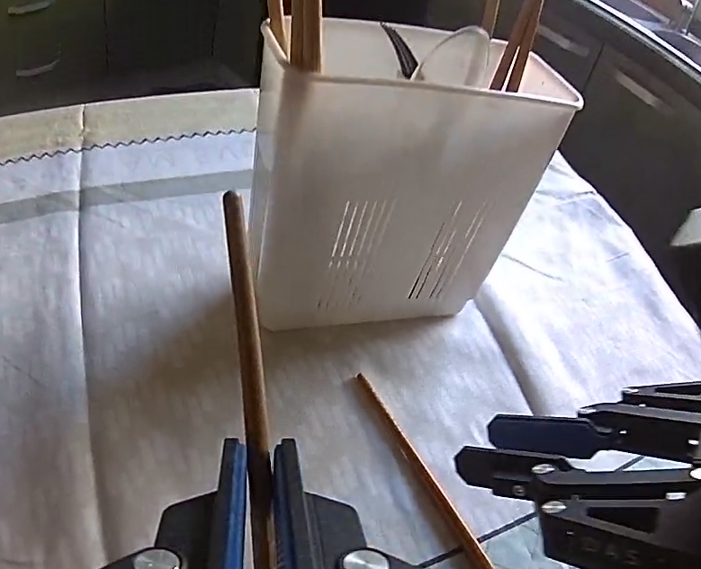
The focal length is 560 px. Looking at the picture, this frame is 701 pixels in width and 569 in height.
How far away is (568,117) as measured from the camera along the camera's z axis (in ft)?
0.777

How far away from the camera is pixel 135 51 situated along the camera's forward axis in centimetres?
164.6

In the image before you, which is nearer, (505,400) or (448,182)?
(448,182)

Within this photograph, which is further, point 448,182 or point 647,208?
point 647,208

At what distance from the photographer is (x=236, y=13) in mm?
1642

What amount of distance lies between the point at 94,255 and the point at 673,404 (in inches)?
12.81

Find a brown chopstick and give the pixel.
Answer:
(248, 327)

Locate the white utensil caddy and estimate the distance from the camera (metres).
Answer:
(397, 210), 0.256 metres

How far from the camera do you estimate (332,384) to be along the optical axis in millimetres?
291

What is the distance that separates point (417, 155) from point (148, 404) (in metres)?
0.174

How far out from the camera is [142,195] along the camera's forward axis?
359 mm

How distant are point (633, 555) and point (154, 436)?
213 millimetres

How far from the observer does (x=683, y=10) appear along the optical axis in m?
0.971

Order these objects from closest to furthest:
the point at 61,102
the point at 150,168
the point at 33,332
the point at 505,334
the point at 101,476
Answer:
the point at 101,476, the point at 33,332, the point at 505,334, the point at 150,168, the point at 61,102

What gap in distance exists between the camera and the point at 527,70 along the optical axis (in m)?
0.267

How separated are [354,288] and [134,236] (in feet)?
0.483

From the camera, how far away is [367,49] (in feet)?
0.798

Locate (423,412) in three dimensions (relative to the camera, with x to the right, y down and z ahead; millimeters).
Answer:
(41, 68, 293)

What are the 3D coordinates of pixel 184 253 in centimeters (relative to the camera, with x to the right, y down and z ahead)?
(-10.1, -2.0, 33.1)
